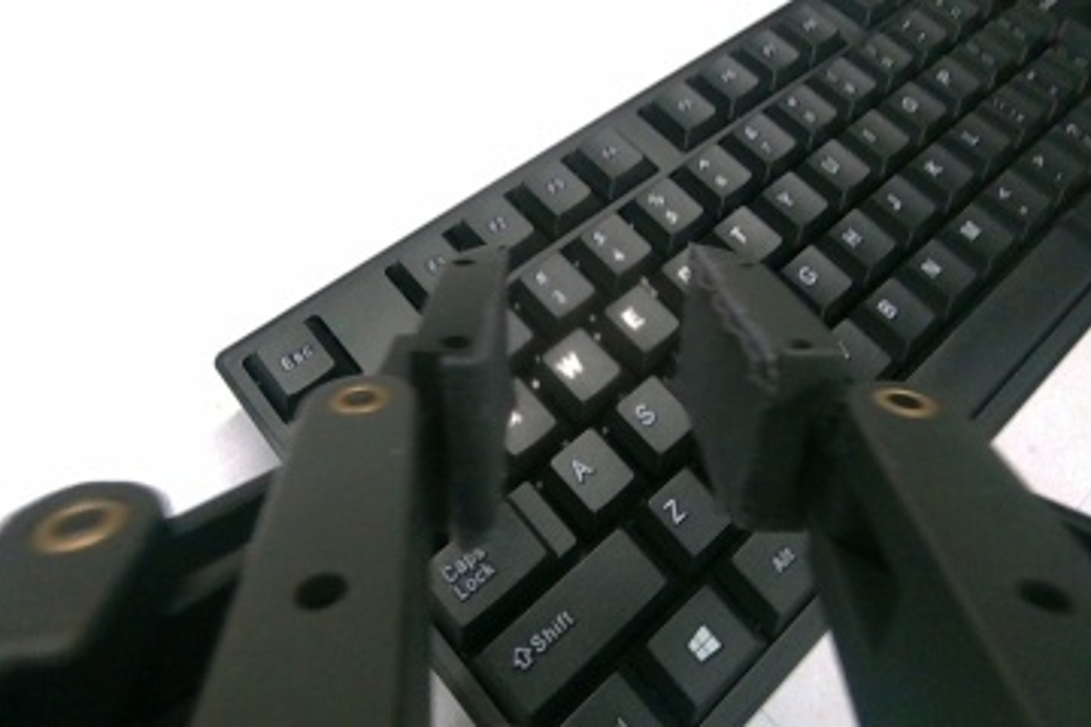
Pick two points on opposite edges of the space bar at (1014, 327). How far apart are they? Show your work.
Actual span: about 1.6 cm
Opposite edges: (984, 300), (1036, 347)
Span in pixels = sqrt((1036 - 984)^2 + (347 - 300)^2) = 70 px
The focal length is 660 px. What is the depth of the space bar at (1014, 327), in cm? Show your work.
Distance from the camera = focal length * actual span / span in pixels = 660 * 1.6 / 70 = 15.1 cm
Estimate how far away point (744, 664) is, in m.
0.124
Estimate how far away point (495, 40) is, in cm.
22.1
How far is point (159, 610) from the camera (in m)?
0.060
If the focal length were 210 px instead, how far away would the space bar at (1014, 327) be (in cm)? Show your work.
Distance from the camera = focal length * actual span / span in pixels = 210 * 1.6 / 70 = 4.8 cm
